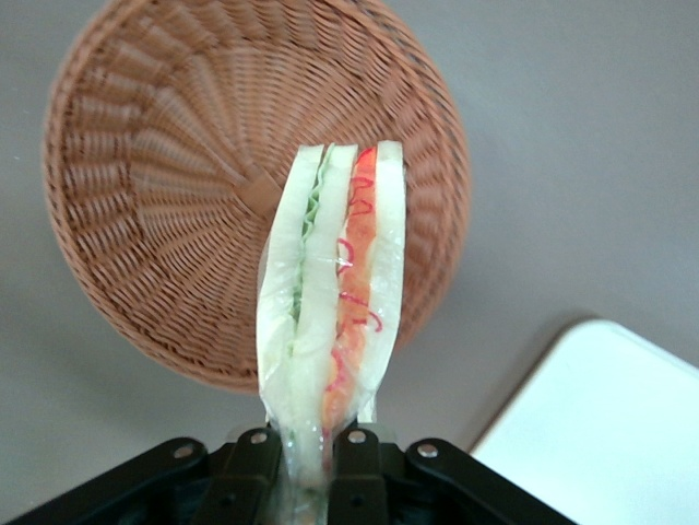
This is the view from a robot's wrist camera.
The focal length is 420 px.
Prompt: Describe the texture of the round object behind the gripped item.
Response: It has a woven wicker texture, with strands radiating out from the centre to a braided rim.

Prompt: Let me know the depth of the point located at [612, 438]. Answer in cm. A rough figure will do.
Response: 38 cm

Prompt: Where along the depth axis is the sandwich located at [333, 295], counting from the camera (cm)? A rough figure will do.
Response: 15 cm

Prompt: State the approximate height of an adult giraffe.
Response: About 4.5 to 5.5 metres

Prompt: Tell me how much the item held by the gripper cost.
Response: The photo doesn't show a price, so I can't tell what it cost.

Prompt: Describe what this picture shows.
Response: A black gripper holds a clear-wrapped sandwich with green and red-orange fillings over a round brown wicker basket on a grey surface, with part of a white object with a rounded corner at the lower right.

